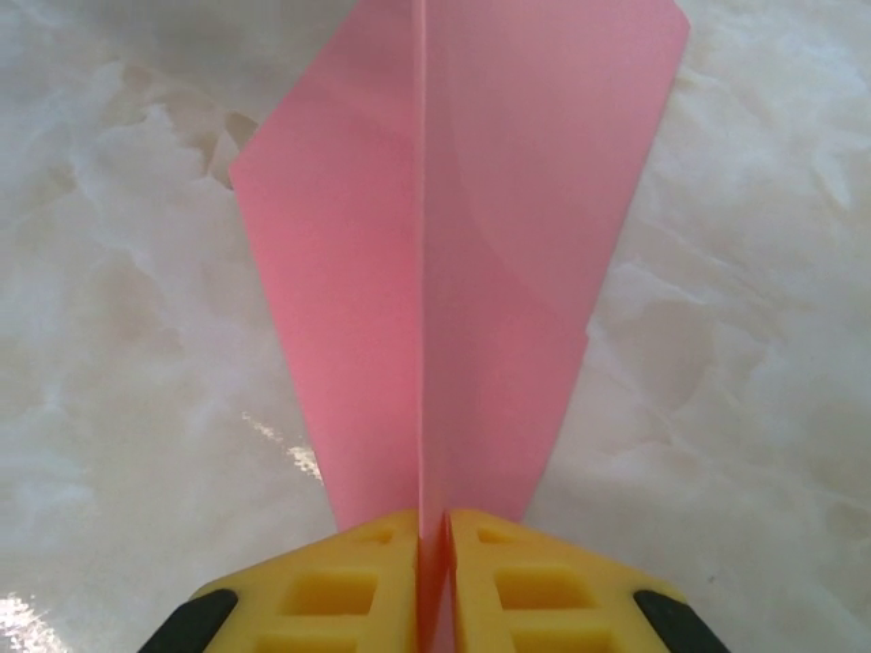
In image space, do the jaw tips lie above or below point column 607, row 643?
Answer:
Above
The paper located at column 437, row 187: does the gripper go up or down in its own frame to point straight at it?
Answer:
Up
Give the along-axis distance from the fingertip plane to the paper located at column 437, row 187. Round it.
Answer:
About 7 centimetres
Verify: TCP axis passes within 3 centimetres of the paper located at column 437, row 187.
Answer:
No
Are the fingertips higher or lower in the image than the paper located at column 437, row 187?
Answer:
Lower
